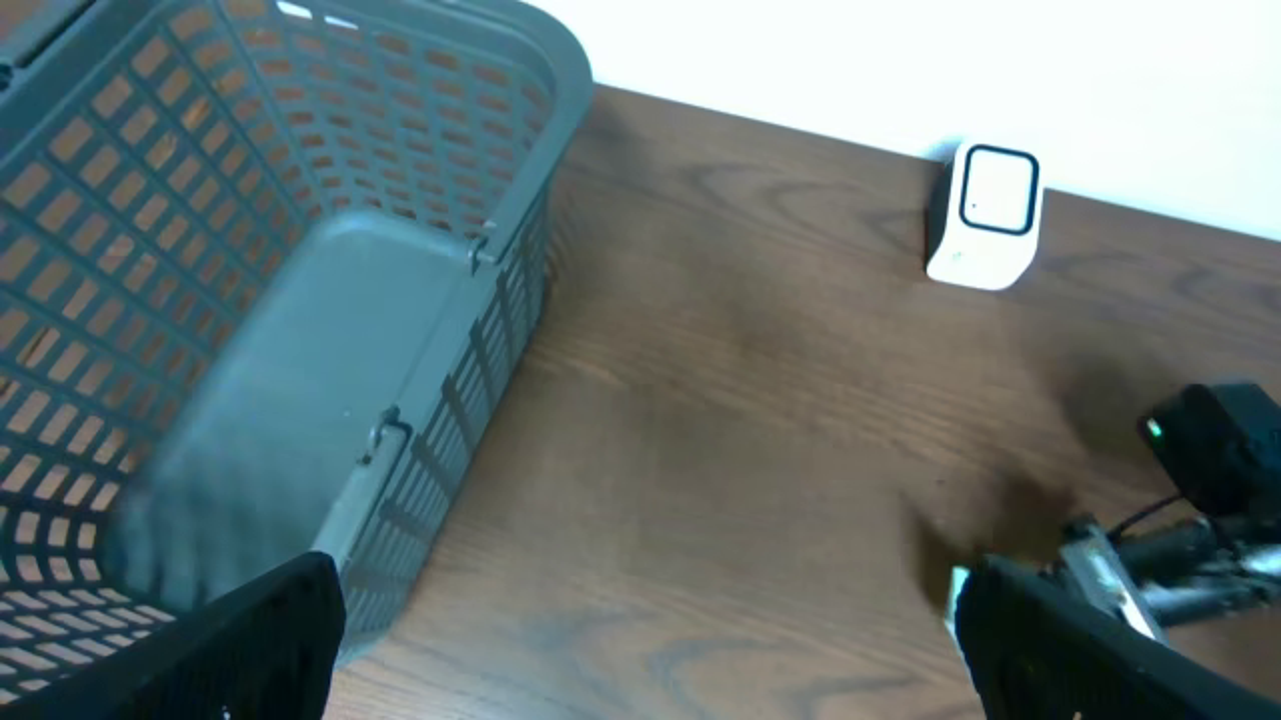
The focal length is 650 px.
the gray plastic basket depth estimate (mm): 568
